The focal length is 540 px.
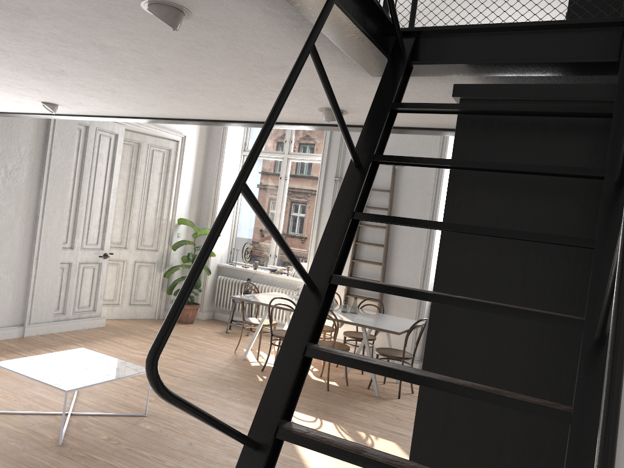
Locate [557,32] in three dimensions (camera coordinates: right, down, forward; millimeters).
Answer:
(882, -741, 1942)

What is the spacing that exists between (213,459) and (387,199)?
4.64 meters

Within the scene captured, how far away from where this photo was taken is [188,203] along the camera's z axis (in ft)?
29.0

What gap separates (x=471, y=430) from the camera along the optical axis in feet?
6.50

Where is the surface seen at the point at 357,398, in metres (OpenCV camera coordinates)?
(0.49, 1.72, 5.83)

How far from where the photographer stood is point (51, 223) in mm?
6623

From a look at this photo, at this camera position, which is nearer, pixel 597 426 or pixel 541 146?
pixel 597 426

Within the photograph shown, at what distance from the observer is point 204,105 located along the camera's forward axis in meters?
3.55

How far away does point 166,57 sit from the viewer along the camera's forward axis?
2.55 m

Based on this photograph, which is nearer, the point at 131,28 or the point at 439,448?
the point at 439,448

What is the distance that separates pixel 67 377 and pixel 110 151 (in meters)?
4.05

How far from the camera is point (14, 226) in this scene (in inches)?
244

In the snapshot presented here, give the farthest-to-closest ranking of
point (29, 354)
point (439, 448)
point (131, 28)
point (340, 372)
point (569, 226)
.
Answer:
1. point (340, 372)
2. point (29, 354)
3. point (131, 28)
4. point (439, 448)
5. point (569, 226)

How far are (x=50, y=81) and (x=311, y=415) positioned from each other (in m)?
3.55

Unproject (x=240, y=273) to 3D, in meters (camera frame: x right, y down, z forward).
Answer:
(-1.19, 0.59, 9.00)

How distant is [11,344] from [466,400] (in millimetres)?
5716

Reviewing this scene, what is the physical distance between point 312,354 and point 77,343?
18.7 feet

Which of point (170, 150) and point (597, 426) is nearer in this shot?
point (597, 426)

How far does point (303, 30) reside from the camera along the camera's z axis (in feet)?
6.41

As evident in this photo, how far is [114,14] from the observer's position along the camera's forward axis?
6.75 ft

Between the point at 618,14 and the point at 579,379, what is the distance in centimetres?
287

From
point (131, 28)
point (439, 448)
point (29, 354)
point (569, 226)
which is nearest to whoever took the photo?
point (569, 226)

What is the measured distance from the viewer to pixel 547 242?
1.60 metres
